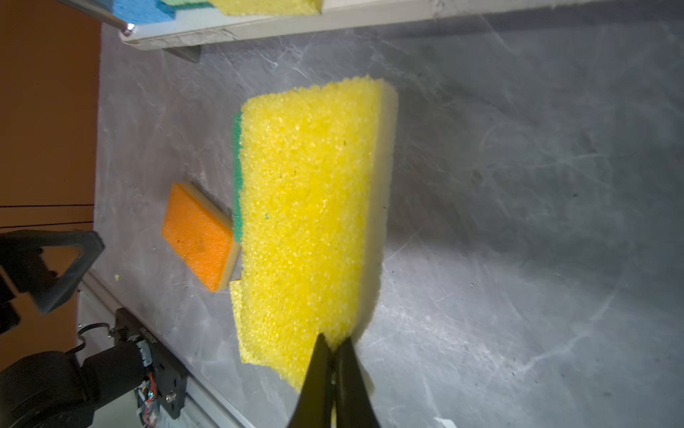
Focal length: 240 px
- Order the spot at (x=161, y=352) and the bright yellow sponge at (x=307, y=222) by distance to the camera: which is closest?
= bright yellow sponge at (x=307, y=222)
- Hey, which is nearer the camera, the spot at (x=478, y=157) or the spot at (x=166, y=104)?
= spot at (x=478, y=157)
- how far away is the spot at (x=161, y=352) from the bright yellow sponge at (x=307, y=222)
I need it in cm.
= 38.2
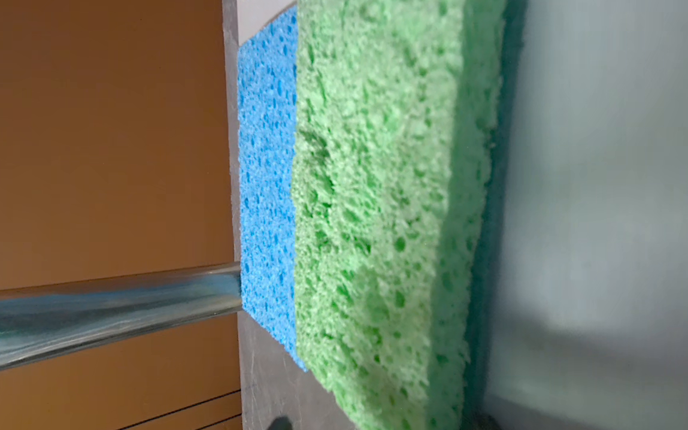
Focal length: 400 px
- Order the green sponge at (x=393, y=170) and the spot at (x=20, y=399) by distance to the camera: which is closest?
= green sponge at (x=393, y=170)
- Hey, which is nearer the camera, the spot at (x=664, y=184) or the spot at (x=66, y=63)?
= spot at (x=664, y=184)
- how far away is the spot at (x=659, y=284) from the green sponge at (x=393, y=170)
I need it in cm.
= 5.2
